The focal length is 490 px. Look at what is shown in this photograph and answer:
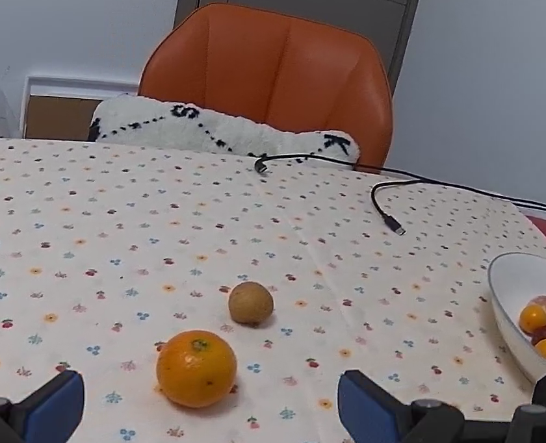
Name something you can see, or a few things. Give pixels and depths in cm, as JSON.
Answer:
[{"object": "small brown round fruit", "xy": [249, 304], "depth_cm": 28.7}, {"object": "orange chair", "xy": [271, 89], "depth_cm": 94.2}]

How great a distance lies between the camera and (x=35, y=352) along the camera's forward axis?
0.228m

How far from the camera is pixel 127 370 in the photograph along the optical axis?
0.236 metres

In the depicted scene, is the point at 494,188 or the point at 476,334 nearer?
the point at 476,334

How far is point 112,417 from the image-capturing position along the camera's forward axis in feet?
0.680

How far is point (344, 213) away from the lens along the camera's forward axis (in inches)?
19.01

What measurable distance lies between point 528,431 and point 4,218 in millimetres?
363

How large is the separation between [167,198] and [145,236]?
73mm

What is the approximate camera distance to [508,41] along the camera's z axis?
4.161ft

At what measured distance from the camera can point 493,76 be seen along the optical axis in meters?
1.343

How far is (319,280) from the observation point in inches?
14.21

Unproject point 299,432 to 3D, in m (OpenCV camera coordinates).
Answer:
(0.015, 0.106, 0.229)

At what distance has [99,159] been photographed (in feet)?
1.536

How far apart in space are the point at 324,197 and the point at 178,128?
391mm

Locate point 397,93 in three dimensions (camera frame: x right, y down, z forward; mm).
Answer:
(505, -517, 1859)

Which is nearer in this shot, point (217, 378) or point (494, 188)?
point (217, 378)

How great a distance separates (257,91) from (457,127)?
2.810ft

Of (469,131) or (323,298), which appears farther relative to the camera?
(469,131)
